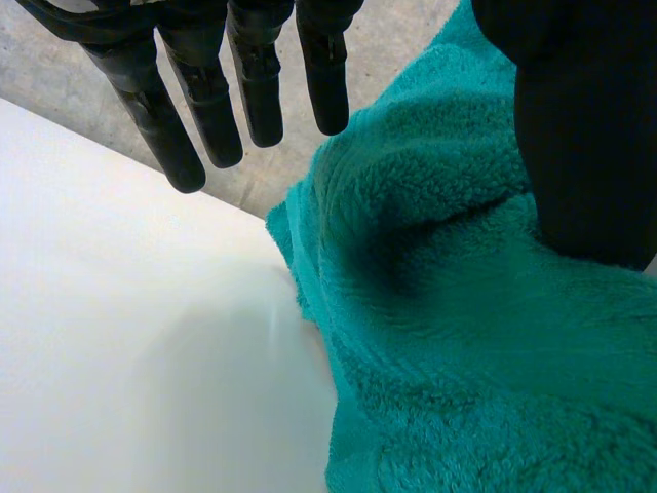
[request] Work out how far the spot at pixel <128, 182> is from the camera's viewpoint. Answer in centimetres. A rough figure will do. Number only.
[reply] 36
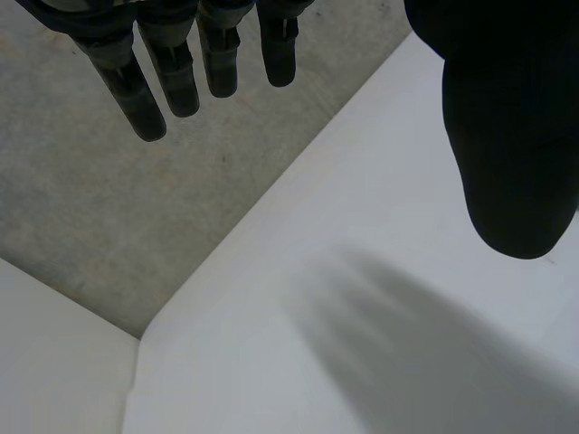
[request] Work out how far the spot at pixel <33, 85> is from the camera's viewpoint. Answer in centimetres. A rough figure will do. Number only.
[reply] 53
